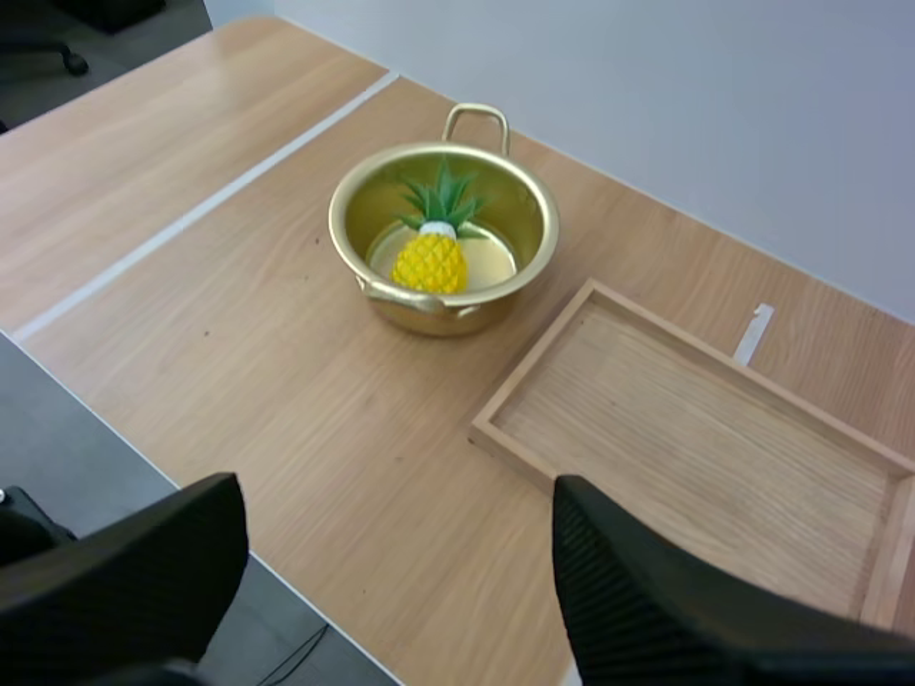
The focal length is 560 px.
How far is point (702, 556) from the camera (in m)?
0.338
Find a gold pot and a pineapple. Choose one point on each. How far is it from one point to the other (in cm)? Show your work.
Gold pot: pixel (519, 215), depth ≈ 44.5 cm
Pineapple: pixel (431, 265), depth ≈ 39.2 cm
Offset across the image ≈ 8.3 cm
Depth offset = 44.5 − 39.2 = 5.3 cm
Distance = √(offset across the image² + depth offset²) = √(8.3² + 5.3²) = 9.8 cm
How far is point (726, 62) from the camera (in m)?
0.408
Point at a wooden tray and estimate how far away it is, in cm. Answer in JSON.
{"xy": [769, 489], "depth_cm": 36.4}
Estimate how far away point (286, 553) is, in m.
0.334
